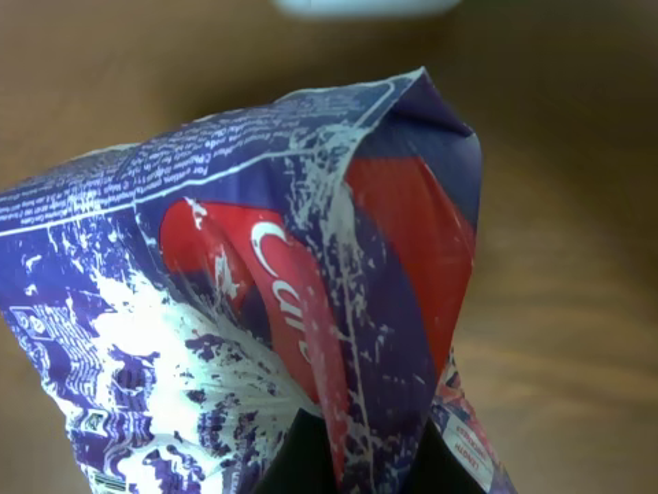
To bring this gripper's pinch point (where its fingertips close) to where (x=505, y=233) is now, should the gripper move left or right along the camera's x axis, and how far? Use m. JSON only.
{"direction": "right", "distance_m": 0.080}

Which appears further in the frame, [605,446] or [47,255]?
[605,446]

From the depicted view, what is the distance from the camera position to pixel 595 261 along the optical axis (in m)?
0.208

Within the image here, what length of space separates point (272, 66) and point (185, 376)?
15.6 cm

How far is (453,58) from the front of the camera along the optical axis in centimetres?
21.1

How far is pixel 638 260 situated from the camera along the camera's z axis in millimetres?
208

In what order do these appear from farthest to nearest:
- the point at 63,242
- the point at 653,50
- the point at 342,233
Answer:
the point at 653,50, the point at 63,242, the point at 342,233

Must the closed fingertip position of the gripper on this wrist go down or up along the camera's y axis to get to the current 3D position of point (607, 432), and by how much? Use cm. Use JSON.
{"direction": "down", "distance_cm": 5.6}

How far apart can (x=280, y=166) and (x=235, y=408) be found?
2.46 inches

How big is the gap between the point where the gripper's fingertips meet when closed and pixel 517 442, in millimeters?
155

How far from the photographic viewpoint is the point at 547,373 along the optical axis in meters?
0.209

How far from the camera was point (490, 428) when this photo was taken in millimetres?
210

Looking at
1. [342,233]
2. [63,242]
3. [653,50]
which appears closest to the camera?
[342,233]

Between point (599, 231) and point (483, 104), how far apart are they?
0.083 metres

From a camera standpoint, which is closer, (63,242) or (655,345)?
(63,242)

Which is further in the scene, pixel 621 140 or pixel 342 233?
pixel 621 140

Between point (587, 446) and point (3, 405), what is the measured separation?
0.278m

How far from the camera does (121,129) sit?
213 millimetres

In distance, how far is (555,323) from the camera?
0.209 metres

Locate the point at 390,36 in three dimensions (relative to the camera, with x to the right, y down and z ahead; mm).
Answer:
(29, -101, 211)

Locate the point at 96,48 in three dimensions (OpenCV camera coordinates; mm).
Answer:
(-109, -94, 213)

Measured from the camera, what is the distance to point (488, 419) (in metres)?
0.210

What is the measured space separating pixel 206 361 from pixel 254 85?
149 mm

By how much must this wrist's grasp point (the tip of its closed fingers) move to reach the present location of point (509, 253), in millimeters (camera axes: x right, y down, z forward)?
(82, -32, 114)

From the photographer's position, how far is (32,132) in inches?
8.43

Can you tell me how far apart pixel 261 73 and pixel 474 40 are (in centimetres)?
10.4

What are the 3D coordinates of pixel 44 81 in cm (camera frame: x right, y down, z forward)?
(-13.4, -7.8, 21.4)
